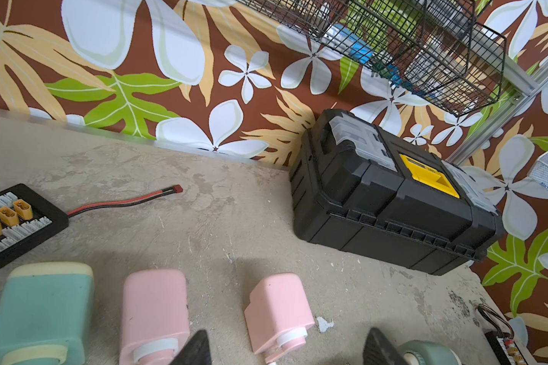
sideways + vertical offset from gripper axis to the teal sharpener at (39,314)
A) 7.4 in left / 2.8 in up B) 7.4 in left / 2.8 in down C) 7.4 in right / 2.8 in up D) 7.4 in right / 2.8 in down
B
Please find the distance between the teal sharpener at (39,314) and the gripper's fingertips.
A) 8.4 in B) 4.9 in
A
